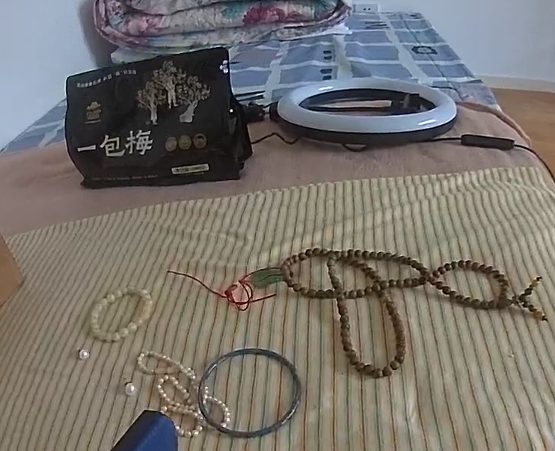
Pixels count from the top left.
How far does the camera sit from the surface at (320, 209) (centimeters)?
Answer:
45.8cm or so.
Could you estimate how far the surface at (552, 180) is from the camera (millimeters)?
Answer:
Estimated at 462mm.
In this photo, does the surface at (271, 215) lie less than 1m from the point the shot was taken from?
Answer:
yes
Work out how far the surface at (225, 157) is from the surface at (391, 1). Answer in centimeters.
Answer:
About 134.0cm apart.
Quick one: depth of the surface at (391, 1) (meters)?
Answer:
The surface at (391, 1) sits about 1.535m away.
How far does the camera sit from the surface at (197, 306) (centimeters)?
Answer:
36.8cm.
